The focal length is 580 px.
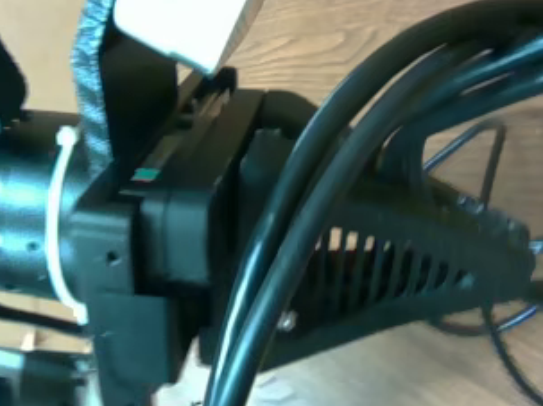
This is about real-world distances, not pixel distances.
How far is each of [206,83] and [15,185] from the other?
0.219 feet

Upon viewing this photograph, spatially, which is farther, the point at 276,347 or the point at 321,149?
the point at 276,347

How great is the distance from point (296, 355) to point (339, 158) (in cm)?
8.4

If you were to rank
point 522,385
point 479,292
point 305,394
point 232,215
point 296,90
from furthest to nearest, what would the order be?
point 296,90 > point 305,394 > point 522,385 > point 479,292 > point 232,215

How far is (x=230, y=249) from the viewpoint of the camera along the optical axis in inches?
5.16

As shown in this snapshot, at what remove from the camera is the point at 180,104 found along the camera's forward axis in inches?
6.37

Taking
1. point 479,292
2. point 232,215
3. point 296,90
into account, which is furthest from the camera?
point 296,90

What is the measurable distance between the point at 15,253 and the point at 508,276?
0.417ft

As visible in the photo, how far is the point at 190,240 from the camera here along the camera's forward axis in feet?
0.381

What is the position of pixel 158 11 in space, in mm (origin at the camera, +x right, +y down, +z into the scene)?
(-22, -36, 111)

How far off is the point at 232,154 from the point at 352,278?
50 mm

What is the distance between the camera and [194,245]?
116mm

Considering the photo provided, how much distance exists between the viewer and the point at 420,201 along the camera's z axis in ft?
0.489

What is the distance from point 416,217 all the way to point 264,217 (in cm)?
6.5

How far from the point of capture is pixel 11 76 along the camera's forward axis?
0.158 meters

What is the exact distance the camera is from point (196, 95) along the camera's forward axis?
173 mm

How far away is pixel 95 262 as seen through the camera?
0.115 meters

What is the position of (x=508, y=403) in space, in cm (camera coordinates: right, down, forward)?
(12.0, 10.3, 30.2)

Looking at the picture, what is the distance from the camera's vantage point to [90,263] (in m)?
0.116

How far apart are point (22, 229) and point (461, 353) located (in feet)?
0.867

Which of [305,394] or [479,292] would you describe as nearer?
[479,292]

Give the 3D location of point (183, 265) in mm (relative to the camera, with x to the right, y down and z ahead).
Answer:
(-18, 13, 118)

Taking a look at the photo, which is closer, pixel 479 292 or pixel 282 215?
pixel 282 215
